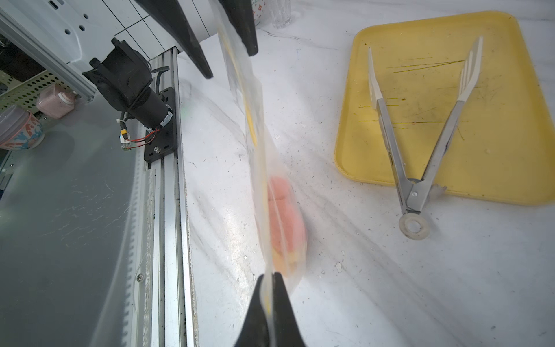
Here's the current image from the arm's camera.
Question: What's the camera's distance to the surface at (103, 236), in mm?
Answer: 335 mm.

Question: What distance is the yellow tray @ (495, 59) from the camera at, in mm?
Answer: 276 mm.

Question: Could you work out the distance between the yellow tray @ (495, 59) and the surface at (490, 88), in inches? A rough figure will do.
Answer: 2 in.

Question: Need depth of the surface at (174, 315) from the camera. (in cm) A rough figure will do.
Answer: 24 cm.

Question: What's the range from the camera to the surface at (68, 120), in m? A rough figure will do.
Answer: 0.57 m.

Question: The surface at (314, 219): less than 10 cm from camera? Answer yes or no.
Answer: No.

